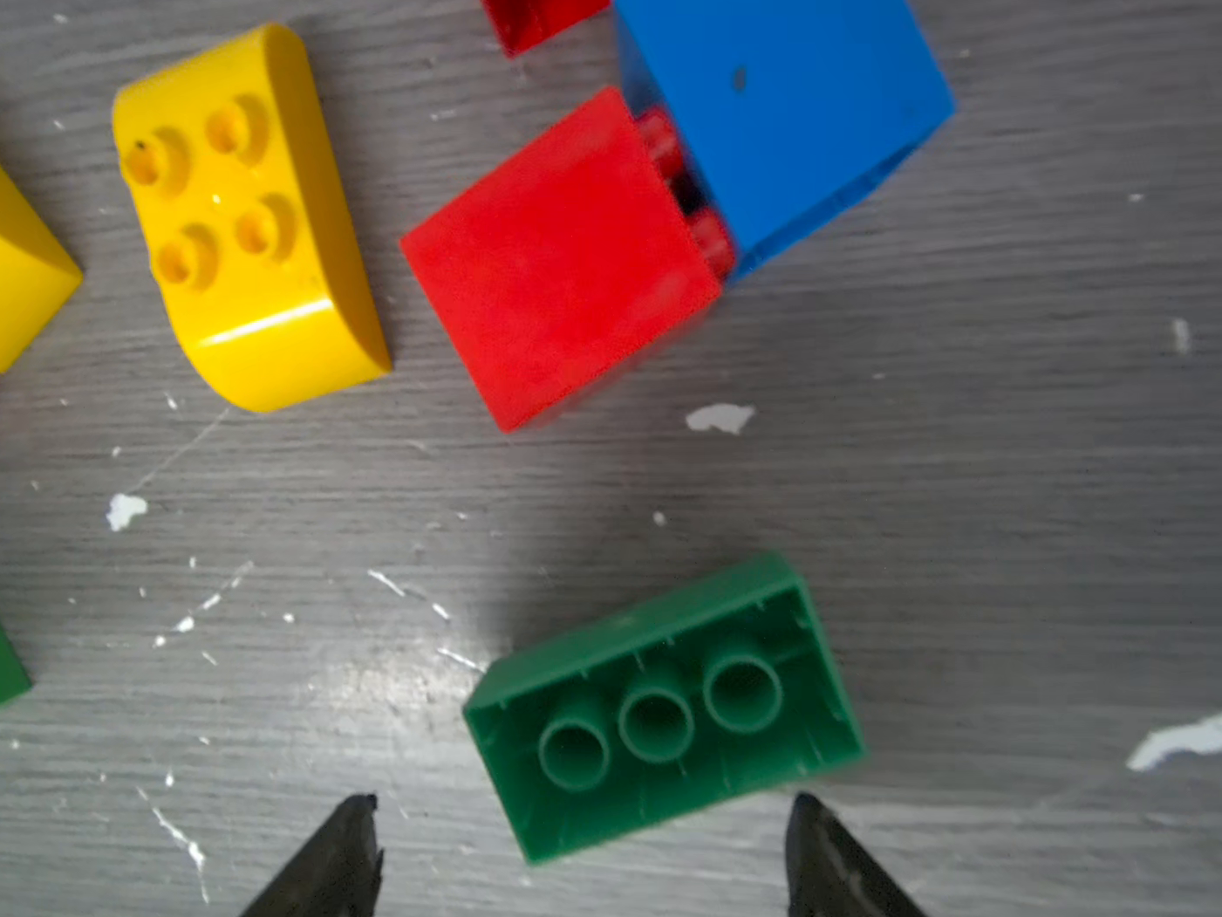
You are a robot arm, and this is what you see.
[request] Measure the width of the red cube from the image.
[reply] 3.7 cm
[request] need distance the red cube @ (562, 258) to the blue brick @ (781, 96)
[reply] 3.5 cm
[request] From where this photo was taken, how far away is the upturned green brick @ (660, 708)?
[reply] 10.9 cm
